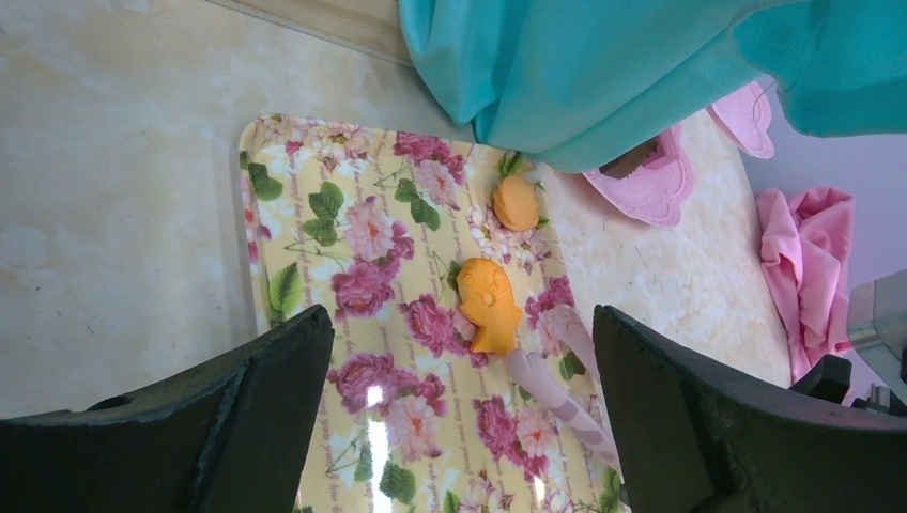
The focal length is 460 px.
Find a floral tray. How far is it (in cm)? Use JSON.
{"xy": [439, 440], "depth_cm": 24.4}
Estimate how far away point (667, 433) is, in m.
0.094
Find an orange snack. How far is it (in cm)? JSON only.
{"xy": [489, 309], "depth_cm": 27.5}
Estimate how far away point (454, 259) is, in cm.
28.7
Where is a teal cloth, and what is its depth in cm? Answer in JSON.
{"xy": [571, 77], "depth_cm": 22.6}
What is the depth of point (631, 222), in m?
0.444
